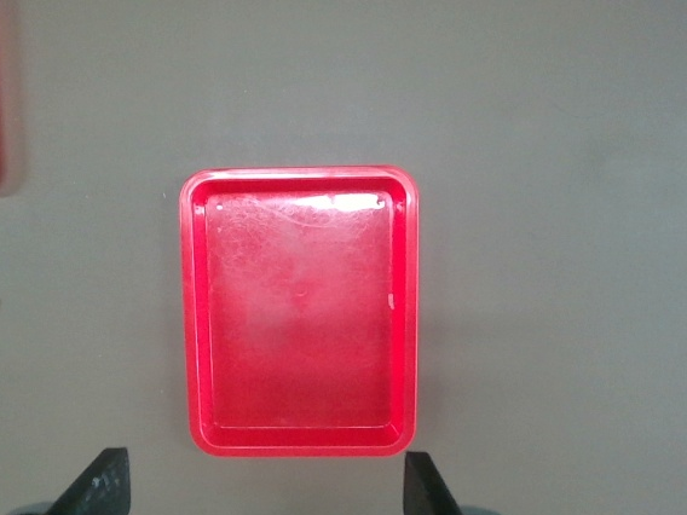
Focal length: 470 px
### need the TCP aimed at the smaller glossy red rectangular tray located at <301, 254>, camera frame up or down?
up

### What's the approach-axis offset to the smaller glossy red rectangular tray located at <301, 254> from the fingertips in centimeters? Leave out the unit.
39.7

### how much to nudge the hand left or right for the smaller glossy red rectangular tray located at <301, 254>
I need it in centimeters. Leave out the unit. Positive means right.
+1.3

